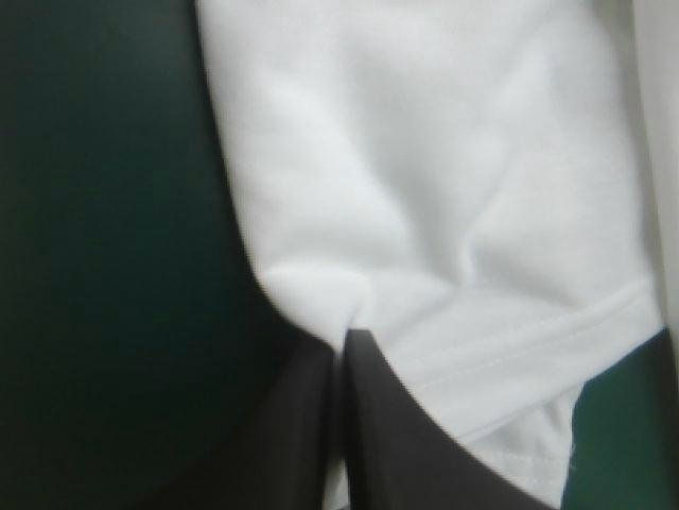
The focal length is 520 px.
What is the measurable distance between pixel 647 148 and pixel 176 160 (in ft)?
0.419

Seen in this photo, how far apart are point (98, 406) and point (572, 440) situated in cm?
13.3

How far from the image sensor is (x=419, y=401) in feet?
0.443

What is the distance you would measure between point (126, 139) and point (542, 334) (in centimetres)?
11.7

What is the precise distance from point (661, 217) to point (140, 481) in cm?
15.5

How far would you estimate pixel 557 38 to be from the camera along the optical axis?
0.448ft

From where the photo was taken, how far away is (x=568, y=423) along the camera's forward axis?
0.157 meters

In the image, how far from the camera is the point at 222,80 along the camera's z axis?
0.109 metres

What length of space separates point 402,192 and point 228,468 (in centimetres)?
7.8

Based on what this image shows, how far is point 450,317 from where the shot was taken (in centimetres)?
13.8

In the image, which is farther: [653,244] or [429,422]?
[653,244]

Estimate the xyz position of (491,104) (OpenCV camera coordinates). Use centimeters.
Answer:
(3.9, -3.1, 13.2)

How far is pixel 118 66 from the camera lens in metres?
0.104

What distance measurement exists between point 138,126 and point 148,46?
0.016 meters

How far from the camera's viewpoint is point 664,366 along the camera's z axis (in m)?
0.167

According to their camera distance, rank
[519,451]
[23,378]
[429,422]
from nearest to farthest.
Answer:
[429,422]
[23,378]
[519,451]

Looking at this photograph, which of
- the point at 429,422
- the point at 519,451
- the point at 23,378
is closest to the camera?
the point at 429,422

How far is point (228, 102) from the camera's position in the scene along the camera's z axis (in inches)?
4.31

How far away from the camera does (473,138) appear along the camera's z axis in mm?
131

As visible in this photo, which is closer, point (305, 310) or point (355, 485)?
point (355, 485)

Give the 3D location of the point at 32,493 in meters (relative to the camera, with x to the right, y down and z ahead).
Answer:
(-0.065, 0.057, 0.114)

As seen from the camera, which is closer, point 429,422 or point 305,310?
point 429,422

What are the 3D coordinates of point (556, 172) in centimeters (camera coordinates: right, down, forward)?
(6.0, -1.5, 14.3)
